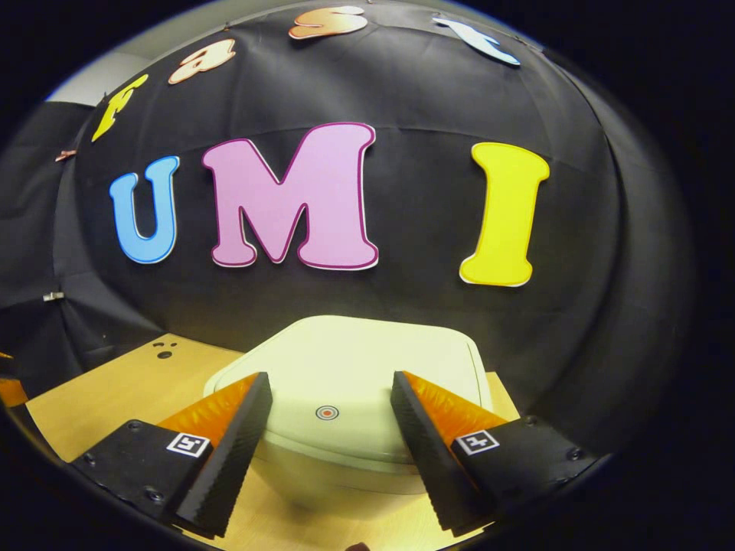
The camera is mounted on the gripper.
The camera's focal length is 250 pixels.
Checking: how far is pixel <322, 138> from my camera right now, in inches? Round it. Close to 14 inches.
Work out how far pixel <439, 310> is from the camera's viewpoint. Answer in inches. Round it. Maybe 18 inches.
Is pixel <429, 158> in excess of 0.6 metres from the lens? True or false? false
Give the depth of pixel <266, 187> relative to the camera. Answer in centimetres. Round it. I'd say 39 centimetres.
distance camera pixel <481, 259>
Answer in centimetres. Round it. Close to 40 centimetres.
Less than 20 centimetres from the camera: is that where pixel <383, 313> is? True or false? false
